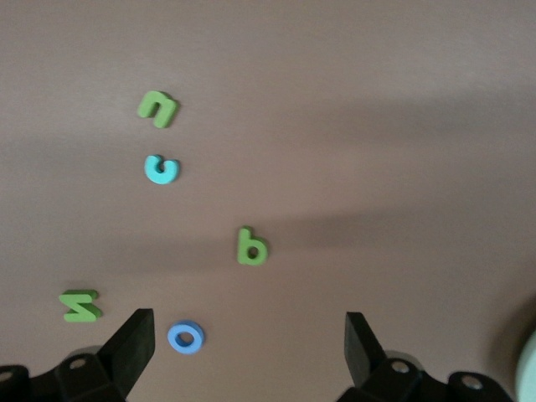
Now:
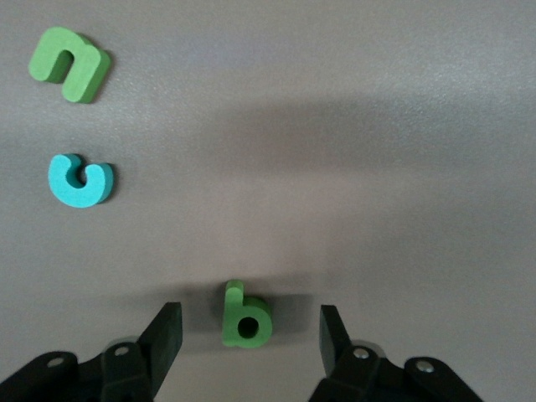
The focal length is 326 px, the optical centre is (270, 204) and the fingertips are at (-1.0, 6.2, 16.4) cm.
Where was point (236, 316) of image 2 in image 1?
[246, 245]
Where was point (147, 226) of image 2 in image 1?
[197, 194]
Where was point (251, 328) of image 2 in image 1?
[255, 254]
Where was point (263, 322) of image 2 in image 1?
[262, 249]
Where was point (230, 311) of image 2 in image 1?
[243, 242]
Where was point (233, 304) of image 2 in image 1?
[244, 238]
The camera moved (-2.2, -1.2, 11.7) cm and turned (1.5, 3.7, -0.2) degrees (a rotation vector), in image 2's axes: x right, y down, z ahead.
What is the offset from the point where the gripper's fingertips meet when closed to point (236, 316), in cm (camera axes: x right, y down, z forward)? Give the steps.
Match in image 1: (246, 245)
Lens distortion: small
With the camera's turn undone = (246, 245) rotated by (-1.5, -3.7, 0.2) degrees = (224, 254)
Disparity in y = 254 - 316 = -62 px
Pixels from centre = 254 - 204 = 50 px
Depth = (focal length * move down - pixels from centre * move ahead) / disparity = (326 * (-1.2) - 50 * 11.7) / (-62) = (-391.2 - 585) / (-62) = -976.2 / (-62) = 15.7 cm
Right of the camera = (x - centre x) * depth / focal length = (236 - 270) * 15.7 / 326 = -1.6 cm
Down from the camera = (y - centre y) * depth / focal length = (316 - 204) * 15.7 / 326 = 5.4 cm
Offset = (right, down, depth) - fingertips = (-1.6, 5.4, 15.7) - (-1.0, 6.2, 16.4) = (-0.6, -0.8, -0.7) cm
Would closing now pinch that exact spot? yes
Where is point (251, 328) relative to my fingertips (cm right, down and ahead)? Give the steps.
Match in image 1: (255, 254)
Lens distortion: small
With the camera's turn undone = (255, 254) rotated by (-1.5, -3.7, 0.2) degrees = (234, 263)
Disparity in y = 263 - 328 = -65 px
Pixels from centre = 263 - 204 = 59 px
Depth = (focal length * move down - pixels from centre * move ahead) / disparity = (326 * (-1.2) - 59 * 11.7) / (-65) = (-391.2 - 690.3) / (-65) = -1081.5 / (-65) = 16.6 cm
Right of the camera = (x - centre x) * depth / focal length = (251 - 270) * 16.6 / 326 = -1.0 cm
Down from the camera = (y - centre y) * depth / focal length = (328 - 204) * 16.6 / 326 = 6.3 cm
Offset = (right, down, depth) - fingertips = (-1.0, 6.3, 16.6) - (-1.0, 6.2, 16.4) = (0.0, 0.1, 0.2) cm
Would closing now pinch that exact spot? yes
